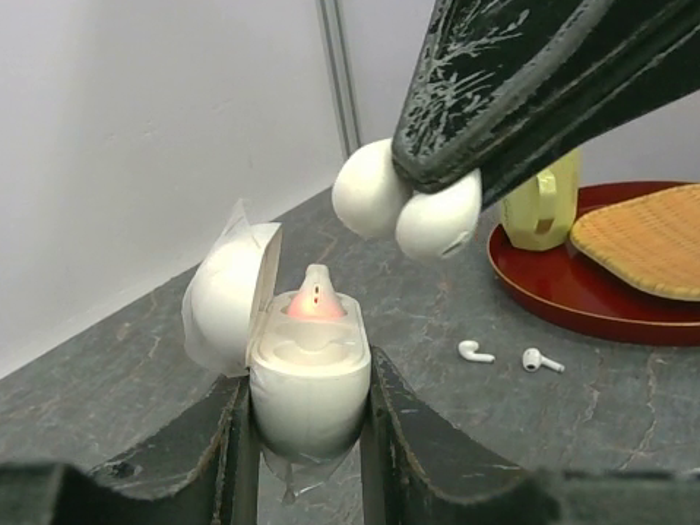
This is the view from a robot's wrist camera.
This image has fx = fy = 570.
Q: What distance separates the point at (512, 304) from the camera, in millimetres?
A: I'd say 556 millimetres.
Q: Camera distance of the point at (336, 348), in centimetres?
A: 10.9 centimetres, roughly.
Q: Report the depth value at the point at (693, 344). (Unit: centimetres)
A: I'd say 46.0 centimetres.
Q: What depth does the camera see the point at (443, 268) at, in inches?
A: Close to 25.3 inches.
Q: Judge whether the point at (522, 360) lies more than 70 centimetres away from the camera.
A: no
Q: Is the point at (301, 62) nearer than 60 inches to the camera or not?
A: yes
